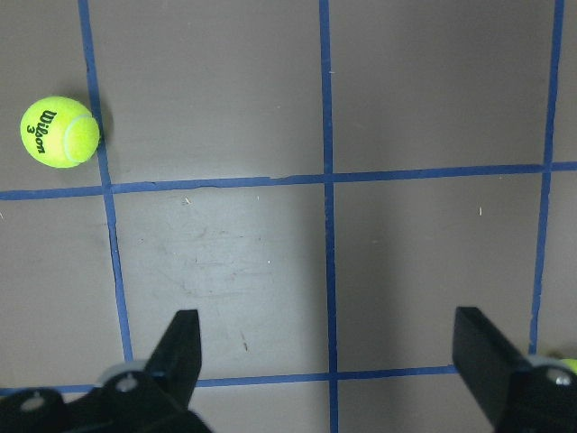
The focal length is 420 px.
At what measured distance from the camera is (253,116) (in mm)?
438

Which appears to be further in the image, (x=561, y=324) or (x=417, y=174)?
(x=561, y=324)

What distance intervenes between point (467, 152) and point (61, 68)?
1.404 feet

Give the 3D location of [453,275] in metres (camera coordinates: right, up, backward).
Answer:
(0.179, -0.069, -0.480)

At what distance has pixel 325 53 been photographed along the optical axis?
428 mm

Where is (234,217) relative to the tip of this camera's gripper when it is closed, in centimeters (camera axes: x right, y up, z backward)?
(-7.8, 3.6, -30.0)

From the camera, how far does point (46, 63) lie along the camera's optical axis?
42.2 cm

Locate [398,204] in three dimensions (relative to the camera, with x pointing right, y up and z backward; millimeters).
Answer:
(111, 12, -461)

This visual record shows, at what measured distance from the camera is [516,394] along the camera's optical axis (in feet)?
0.336

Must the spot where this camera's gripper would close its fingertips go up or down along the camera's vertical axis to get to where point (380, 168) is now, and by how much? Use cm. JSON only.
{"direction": "up", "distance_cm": 8.9}

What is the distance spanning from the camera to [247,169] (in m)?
0.449

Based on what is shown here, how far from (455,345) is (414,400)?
419 mm

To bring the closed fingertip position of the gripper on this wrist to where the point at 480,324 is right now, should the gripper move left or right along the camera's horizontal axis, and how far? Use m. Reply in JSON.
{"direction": "right", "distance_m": 0.044}

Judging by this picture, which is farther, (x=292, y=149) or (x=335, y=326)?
(x=335, y=326)

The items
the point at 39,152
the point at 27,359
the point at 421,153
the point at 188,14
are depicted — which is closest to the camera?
the point at 39,152

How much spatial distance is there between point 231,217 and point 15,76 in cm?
25.9

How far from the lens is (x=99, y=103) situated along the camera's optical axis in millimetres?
431

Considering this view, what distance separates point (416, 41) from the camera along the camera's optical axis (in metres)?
0.428

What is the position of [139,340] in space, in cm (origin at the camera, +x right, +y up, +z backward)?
(-18.1, -14.5, -48.6)

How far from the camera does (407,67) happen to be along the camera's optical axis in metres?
0.433

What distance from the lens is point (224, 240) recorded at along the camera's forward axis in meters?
0.464

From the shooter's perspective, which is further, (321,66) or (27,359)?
(27,359)

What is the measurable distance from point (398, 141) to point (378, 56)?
8.9cm

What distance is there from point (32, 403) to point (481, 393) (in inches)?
4.57

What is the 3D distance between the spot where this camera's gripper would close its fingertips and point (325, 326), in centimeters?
34.2

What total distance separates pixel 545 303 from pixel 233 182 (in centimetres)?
38.6

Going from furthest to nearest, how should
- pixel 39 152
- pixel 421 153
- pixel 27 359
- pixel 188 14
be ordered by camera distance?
1. pixel 27 359
2. pixel 421 153
3. pixel 188 14
4. pixel 39 152
